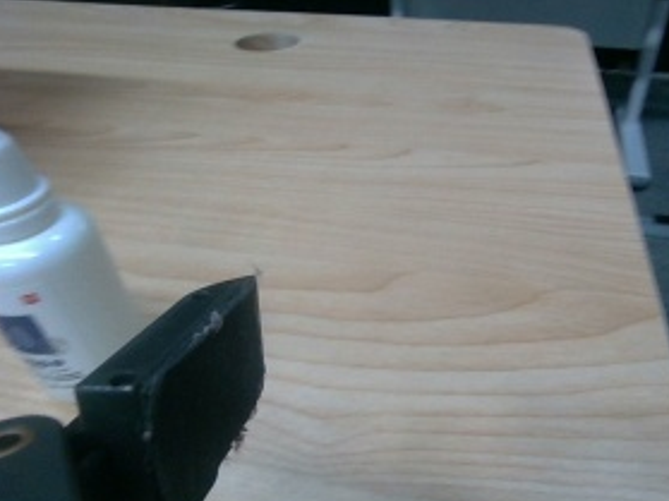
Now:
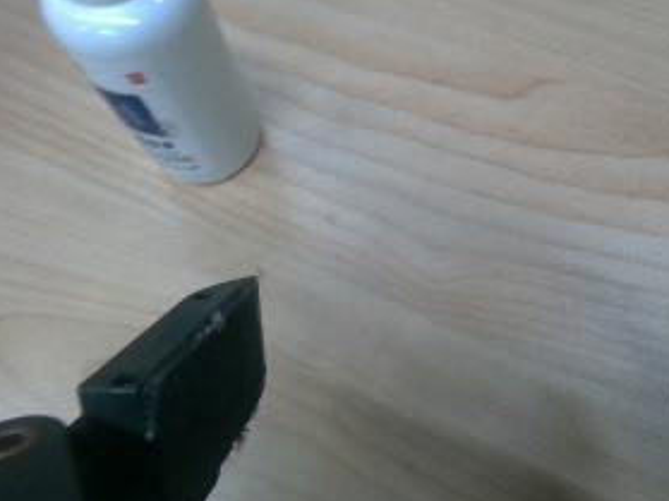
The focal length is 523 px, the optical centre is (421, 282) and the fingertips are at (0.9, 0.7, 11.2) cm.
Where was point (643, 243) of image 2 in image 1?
[507, 377]
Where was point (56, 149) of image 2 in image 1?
out of view
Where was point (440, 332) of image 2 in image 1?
[334, 492]
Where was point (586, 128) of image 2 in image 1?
[440, 301]
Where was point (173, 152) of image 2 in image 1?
[62, 370]
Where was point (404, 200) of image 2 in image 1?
[288, 382]
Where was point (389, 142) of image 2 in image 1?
[273, 339]
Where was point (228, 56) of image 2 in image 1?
[125, 293]
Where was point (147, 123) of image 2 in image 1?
[38, 343]
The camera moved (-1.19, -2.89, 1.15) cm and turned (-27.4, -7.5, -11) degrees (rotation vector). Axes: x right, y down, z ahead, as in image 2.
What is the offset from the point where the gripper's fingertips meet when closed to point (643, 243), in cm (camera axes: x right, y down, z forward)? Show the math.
Match in image 1: (507, 377)
Lens distortion: small
Without the rotation = (507, 377) rotated by (27.4, 7.5, 11) degrees = (587, 144)
Parallax in y = 144 − 243 = -99 px
Pixels from centre = 144 − 282 = -138 px
Depth = (focal length × move down − pixels from centre × move ahead) / parallax = (523 × (-2.89) − (-138) × 1.15) / (-99) = (-1511.47 − (-158.7)) / (-99) = -1352.77 / (-99) = 13.7 cm
Right of the camera = (x − centre x) × depth / focal length = (643 − 421) × 13.7 / 523 = 5.8 cm
Down from the camera = (y − centre y) × depth / focal length = (243 − 282) × 13.7 / 523 = -1.0 cm
Offset = (right, down, depth) − fingertips = (5.8, -1.0, 13.7) − (0.9, 0.7, 11.2) = (4.9, -1.7, 2.5) cm
Would closing now pinch that exact spot? no
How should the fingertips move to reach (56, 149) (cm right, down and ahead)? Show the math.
Match in image 1: out of view, so can't triangulate
Depth by eye ≈ 14.7 cm
Right of the camera ≈ -10.4 cm
Down from the camera ≈ -3.8 cm
Offset = (right, down, depth) − fingertips = (-10.4, -3.8, 14.7) − (0.9, 0.7, 11.2) = (-11.3, -4.5, 3.5) cm
Would closing now pinch that exact spot? no
